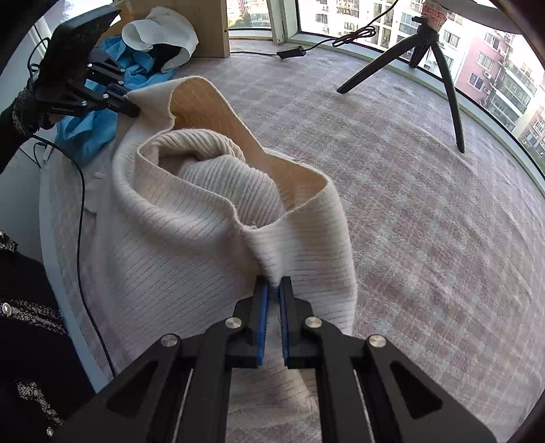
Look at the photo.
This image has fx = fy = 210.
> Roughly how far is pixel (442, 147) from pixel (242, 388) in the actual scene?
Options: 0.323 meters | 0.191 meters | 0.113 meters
0.323 meters
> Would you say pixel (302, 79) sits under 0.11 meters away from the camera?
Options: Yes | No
No
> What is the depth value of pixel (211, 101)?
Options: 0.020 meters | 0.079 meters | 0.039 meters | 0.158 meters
0.158 meters
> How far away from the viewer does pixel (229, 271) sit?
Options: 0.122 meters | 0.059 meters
0.122 meters
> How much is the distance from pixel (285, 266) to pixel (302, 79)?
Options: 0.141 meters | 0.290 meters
0.290 meters
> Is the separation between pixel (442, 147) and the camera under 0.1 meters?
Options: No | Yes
No
